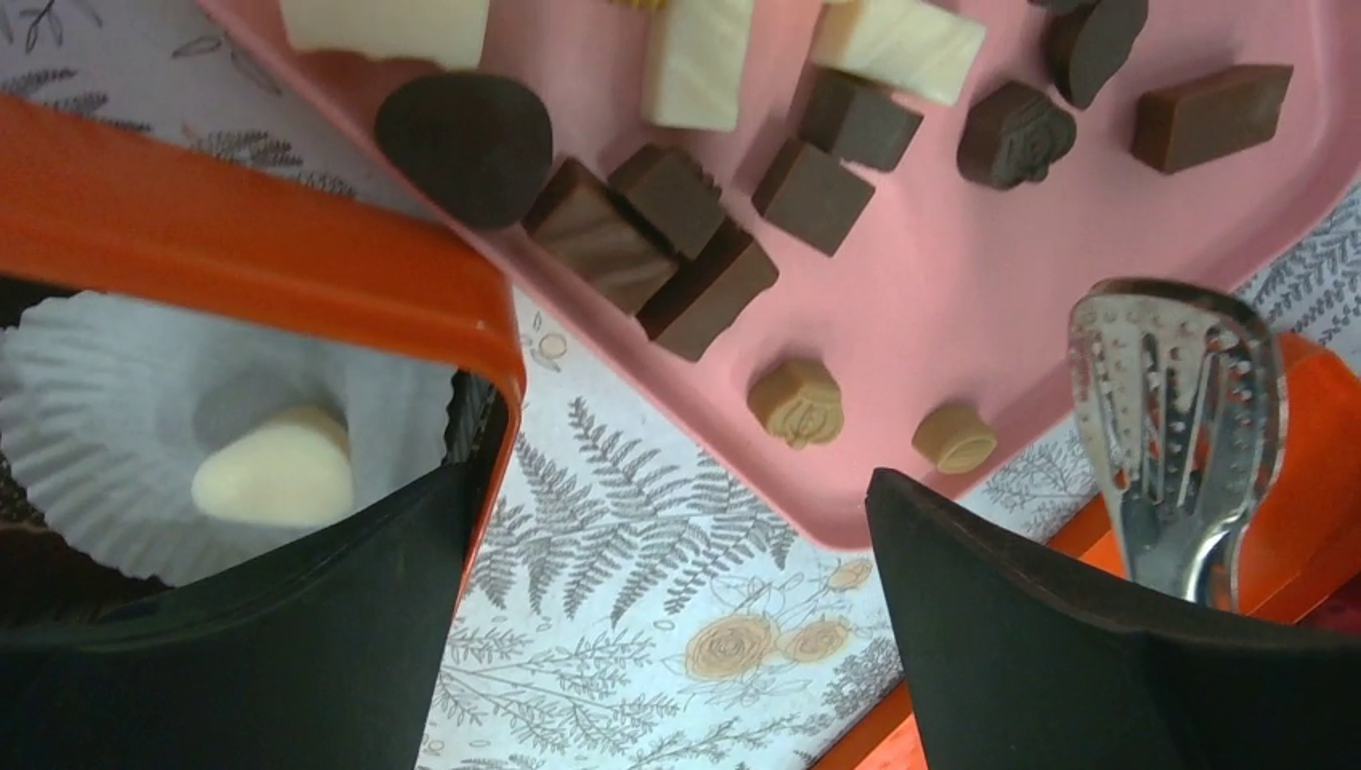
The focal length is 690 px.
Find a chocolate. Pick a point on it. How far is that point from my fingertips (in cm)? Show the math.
Where the fingertips would meet: pixel (674, 480), depth ~ 14.9 cm
Chocolate: pixel (1212, 116), depth ~ 18.7 cm
Forward = object depth - fingertip depth = 18.7 - 14.9 = 3.8 cm
Right of the fingertips ~ 14.7 cm
Down from the fingertips ~ -9.5 cm
Distance = sqrt(forward**2 + right**2 + down**2) = sqrt(3.8**2 + 14.7**2 + (-9.5)**2) = 17.9 cm
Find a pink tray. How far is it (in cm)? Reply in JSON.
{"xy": [928, 313], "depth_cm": 21.4}
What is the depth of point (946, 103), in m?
0.164
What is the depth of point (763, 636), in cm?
28.4
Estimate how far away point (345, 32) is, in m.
0.124
